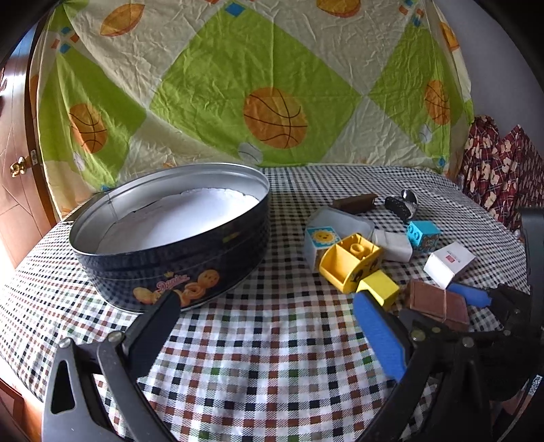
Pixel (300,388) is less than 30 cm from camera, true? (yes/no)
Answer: yes
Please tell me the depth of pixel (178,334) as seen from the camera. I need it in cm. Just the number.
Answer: 14.6
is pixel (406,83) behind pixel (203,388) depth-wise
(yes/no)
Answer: yes
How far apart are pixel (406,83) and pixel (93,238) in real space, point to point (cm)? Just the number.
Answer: 81.1
